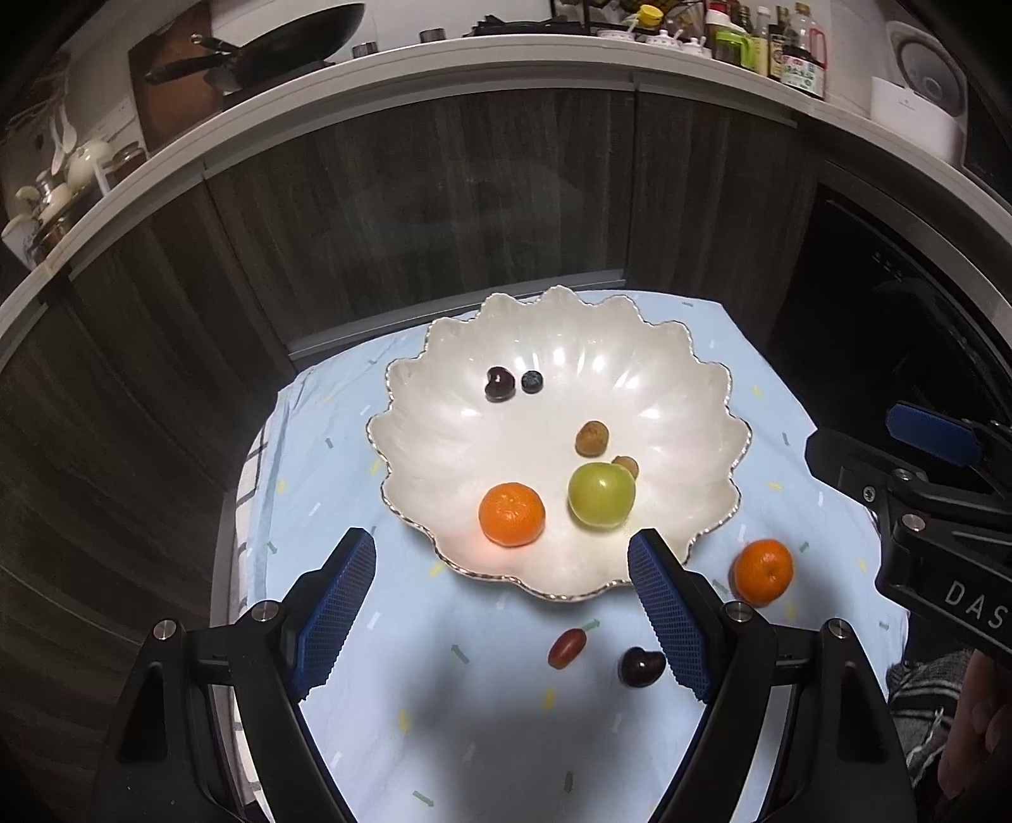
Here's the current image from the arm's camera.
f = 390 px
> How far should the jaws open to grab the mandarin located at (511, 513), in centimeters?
About 4.6 centimeters.
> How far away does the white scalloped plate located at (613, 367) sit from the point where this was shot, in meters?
That's 0.362 meters.
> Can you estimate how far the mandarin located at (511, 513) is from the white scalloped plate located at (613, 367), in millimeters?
It comes to 187 millimeters.
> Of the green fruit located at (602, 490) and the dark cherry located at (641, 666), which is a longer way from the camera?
Looks like the green fruit.
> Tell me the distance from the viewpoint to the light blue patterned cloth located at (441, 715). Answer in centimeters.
It's about 20.5 centimeters away.
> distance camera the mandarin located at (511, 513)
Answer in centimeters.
That's 25.7 centimeters.
